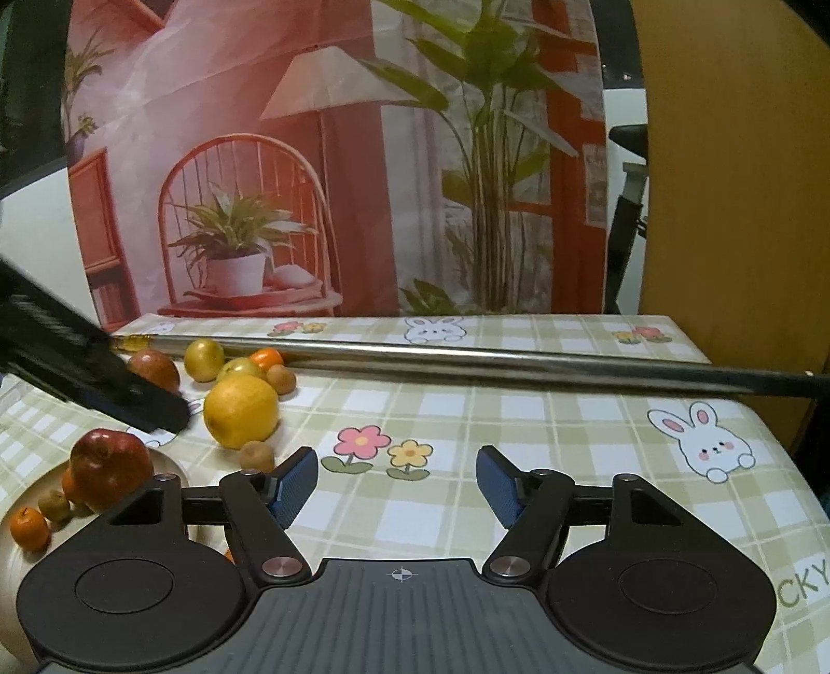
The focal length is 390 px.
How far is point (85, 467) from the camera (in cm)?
18.0
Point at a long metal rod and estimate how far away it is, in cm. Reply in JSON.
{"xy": [447, 363], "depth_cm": 33.9}
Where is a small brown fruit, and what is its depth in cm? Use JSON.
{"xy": [278, 373], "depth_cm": 34.3}
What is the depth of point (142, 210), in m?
0.68
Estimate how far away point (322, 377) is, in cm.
37.8
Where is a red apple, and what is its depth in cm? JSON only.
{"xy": [110, 464], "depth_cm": 18.7}
